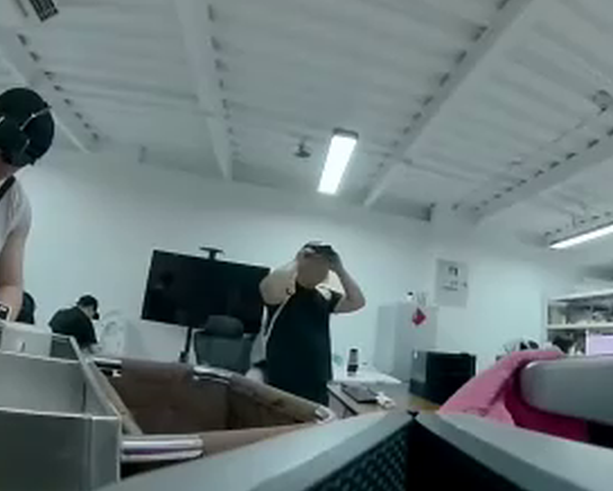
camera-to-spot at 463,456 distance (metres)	0.07
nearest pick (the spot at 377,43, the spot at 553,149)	spot at 377,43
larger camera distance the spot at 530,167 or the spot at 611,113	spot at 530,167
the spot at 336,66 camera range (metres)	2.81
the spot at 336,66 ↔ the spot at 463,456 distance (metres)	3.20
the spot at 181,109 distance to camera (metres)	3.81
